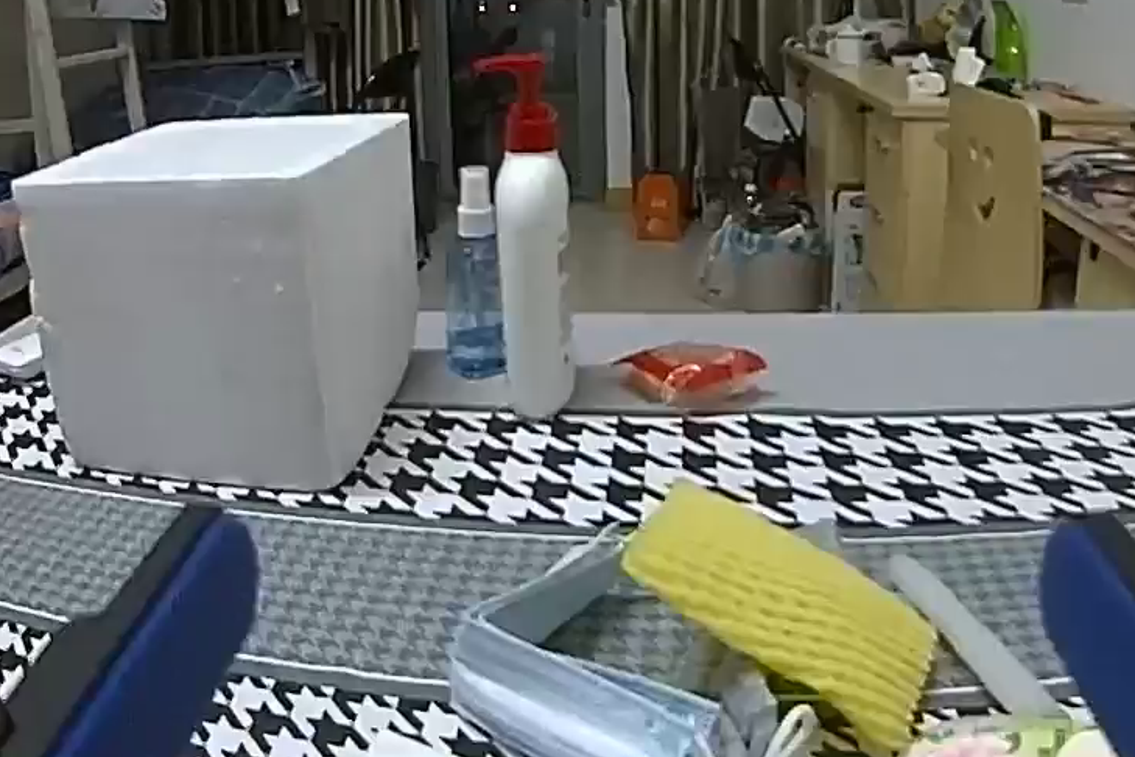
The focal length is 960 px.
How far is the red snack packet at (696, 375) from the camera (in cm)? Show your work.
Actual size ≈ 8.0 cm
Edges: (626, 375), (763, 375)
Size in pixels = 763 − 626 = 137 px
Distance = focal length × actual size / size in pixels = 960 × 8.0 / 137 = 56.1 cm
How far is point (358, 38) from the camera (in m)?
3.89
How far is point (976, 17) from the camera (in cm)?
289.1
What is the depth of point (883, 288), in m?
2.15
